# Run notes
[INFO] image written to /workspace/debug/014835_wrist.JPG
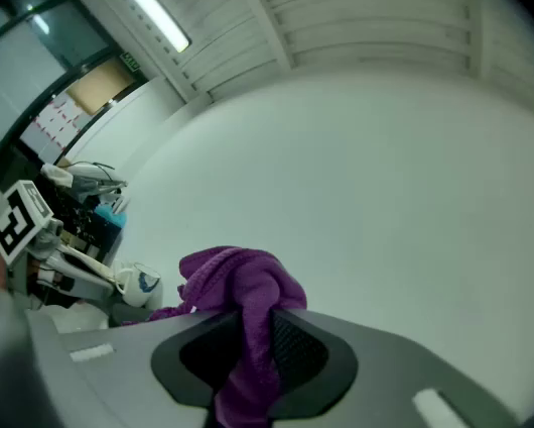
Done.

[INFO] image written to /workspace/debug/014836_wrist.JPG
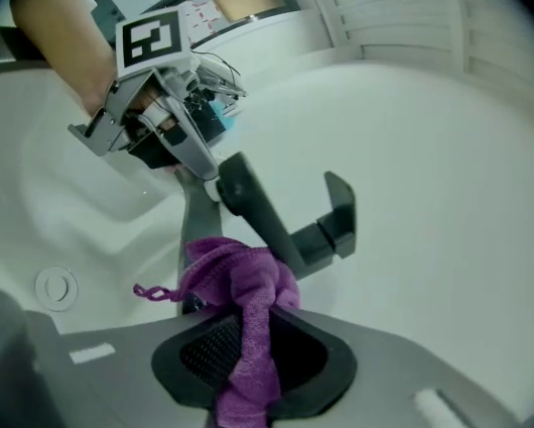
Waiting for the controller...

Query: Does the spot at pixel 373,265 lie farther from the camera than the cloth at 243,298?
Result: Yes
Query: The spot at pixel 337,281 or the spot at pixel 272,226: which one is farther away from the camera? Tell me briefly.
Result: I'd go with the spot at pixel 337,281.
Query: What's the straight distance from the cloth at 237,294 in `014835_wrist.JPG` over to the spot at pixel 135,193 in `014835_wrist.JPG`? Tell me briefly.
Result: 131.2 centimeters
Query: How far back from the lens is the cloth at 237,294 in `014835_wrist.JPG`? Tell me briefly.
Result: Depth: 9.3 centimeters.
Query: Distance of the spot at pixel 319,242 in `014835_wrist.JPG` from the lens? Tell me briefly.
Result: Roughly 23.1 centimeters from the viewpoint.
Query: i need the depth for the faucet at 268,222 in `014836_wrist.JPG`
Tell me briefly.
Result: Looks like 8.4 centimeters.
